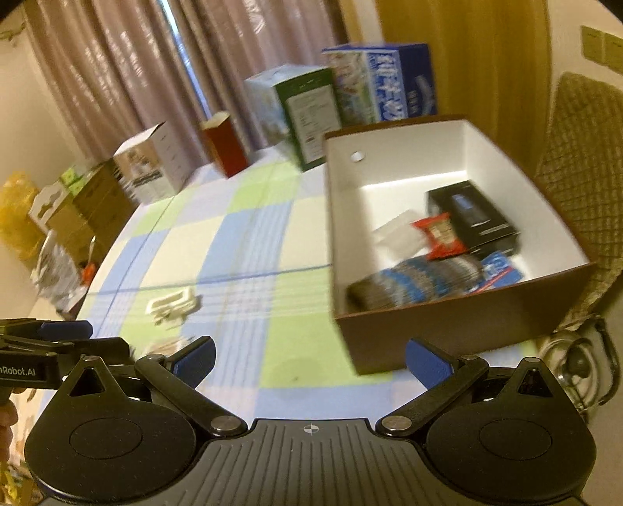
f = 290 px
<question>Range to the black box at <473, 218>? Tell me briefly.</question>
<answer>Maybe 325 mm.</answer>
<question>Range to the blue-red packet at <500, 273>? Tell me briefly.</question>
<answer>Maybe 279 mm.</answer>
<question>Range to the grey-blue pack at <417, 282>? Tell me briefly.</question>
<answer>Maybe 281 mm.</answer>
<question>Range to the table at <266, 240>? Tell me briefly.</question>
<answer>Maybe 478 mm.</answer>
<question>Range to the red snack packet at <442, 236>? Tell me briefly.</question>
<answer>Maybe 316 mm.</answer>
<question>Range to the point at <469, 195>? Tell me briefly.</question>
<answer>Maybe 353 mm.</answer>
